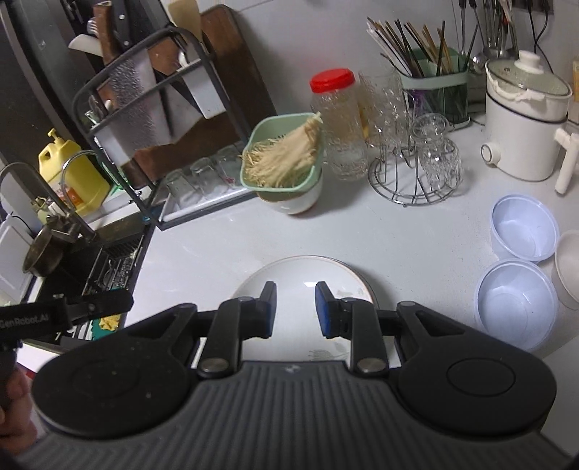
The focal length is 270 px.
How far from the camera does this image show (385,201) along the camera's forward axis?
1.415 ft

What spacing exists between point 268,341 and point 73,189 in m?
0.823

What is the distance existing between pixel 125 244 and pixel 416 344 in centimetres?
79.8

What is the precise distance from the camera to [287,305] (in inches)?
13.86

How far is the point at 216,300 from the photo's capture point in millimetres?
406

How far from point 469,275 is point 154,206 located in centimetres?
74.4

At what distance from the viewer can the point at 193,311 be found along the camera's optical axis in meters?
0.086

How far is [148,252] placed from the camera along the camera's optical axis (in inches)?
21.84

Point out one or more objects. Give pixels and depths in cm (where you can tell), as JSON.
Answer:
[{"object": "white bowl", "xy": [568, 268]}, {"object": "white pot", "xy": [521, 134]}, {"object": "red-lidded jar", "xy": [337, 123], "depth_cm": 42.0}, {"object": "wire glass stand", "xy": [416, 170]}]

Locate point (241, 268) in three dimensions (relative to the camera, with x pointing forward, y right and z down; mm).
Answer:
(436, -85, 77)

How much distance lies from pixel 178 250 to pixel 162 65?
36.7 cm

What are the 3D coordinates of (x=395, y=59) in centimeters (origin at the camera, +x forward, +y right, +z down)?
(41.2, 19.2, -30.6)

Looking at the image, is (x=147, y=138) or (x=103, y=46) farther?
(x=147, y=138)

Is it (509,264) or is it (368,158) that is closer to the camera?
(509,264)

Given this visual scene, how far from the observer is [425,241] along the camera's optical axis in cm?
35.6

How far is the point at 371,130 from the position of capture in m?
0.436

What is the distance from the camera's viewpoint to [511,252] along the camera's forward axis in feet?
0.817

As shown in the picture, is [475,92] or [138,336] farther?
[475,92]
